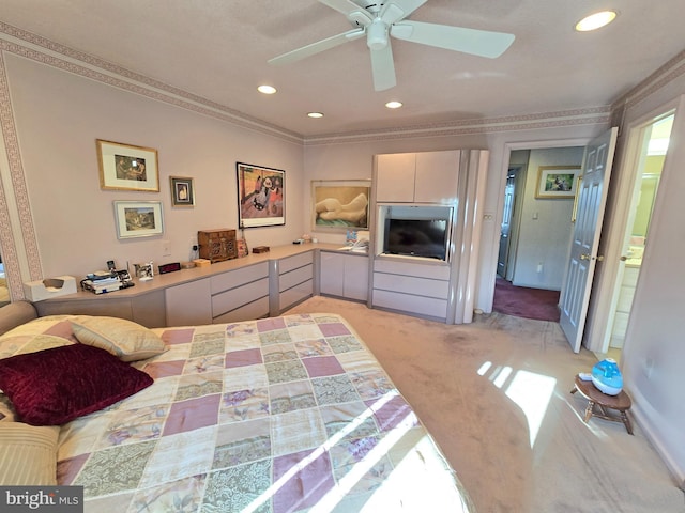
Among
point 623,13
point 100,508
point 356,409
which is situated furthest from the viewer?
point 623,13

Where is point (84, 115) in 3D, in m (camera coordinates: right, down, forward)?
(-1.87, -1.02, 2.13)

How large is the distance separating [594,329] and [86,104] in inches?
186

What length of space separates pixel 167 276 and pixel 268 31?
208 cm

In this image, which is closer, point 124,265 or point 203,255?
point 124,265

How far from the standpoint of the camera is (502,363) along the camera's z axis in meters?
2.63

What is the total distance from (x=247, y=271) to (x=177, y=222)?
83 cm

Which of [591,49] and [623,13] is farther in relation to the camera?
[591,49]

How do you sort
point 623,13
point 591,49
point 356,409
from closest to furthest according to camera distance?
point 356,409
point 623,13
point 591,49

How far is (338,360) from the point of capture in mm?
1656

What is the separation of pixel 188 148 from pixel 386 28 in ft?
7.56

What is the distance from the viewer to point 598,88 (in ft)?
8.21

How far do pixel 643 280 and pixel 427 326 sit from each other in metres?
1.87

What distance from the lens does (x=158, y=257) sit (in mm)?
2752

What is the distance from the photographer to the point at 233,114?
10.7ft

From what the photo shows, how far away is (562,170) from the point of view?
4641 millimetres

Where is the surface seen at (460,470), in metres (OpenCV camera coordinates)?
(0.64, 1.16, 1.59)

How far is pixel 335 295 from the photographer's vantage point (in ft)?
14.0

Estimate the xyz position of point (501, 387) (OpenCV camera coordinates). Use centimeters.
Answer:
(125, 103, 231)

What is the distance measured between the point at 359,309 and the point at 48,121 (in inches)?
132

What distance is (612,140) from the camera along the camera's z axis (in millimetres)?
2500

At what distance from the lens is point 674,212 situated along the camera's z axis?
184cm

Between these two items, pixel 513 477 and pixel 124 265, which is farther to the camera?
pixel 124 265
